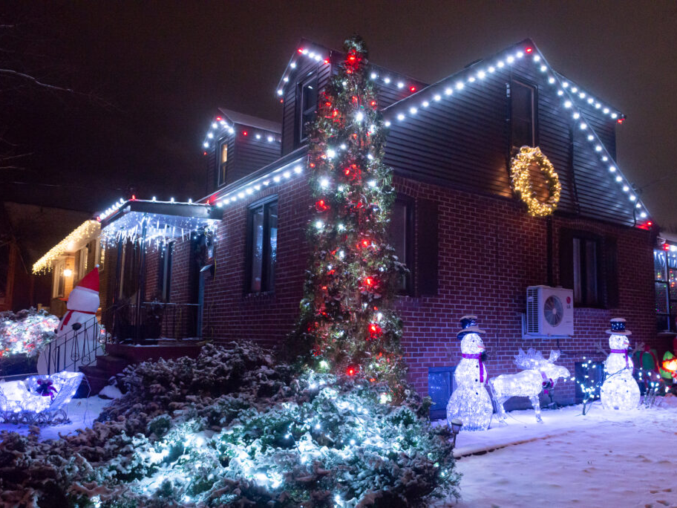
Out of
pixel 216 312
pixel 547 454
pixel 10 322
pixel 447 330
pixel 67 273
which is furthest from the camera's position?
pixel 67 273

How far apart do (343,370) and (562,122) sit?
871 cm

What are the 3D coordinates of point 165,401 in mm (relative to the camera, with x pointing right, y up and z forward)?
(-1863, -1584, 5685)

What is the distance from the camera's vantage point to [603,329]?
38.3 feet

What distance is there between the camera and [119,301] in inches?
460

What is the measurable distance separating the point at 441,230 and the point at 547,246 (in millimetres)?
2933

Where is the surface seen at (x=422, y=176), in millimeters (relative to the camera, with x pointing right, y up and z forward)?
(1411, 1311, 8961)

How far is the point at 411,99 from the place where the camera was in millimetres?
9070

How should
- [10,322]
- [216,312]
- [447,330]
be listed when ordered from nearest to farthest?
[447,330]
[216,312]
[10,322]

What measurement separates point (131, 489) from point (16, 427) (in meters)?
4.69

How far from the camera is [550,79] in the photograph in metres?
11.5

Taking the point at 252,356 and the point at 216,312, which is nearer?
the point at 252,356

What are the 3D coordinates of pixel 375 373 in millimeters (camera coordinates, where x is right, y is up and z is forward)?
(412, -1338, 5952)

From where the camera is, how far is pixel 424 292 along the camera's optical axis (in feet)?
28.2

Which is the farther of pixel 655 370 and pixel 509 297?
pixel 655 370

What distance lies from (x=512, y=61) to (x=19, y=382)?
413 inches

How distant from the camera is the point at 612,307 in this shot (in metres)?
11.8

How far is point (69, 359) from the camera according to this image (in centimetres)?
1180

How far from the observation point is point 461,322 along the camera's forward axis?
26.5ft

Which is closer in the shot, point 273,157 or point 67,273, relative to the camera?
point 273,157

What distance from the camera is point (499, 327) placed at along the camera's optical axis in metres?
9.65

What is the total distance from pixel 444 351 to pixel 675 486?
400cm

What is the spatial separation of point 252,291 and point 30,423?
4.18m
